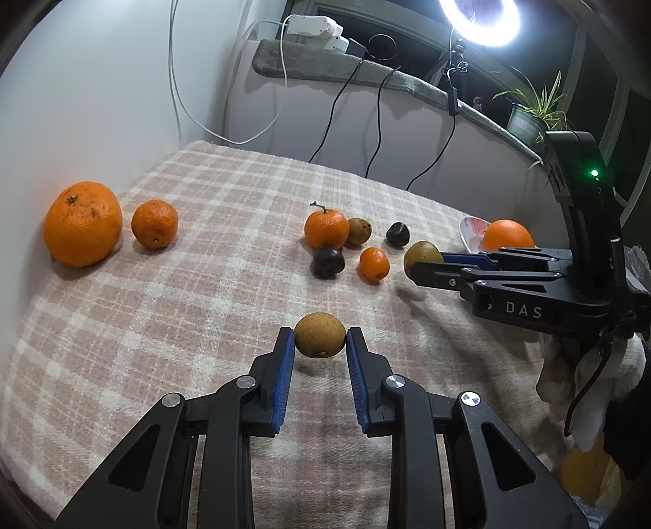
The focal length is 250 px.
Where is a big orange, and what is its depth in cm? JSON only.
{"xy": [509, 234], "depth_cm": 23.6}
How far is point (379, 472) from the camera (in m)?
0.10
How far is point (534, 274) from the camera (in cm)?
10.4
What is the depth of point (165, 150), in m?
0.27
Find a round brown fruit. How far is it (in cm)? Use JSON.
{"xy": [320, 335], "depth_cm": 11.8}
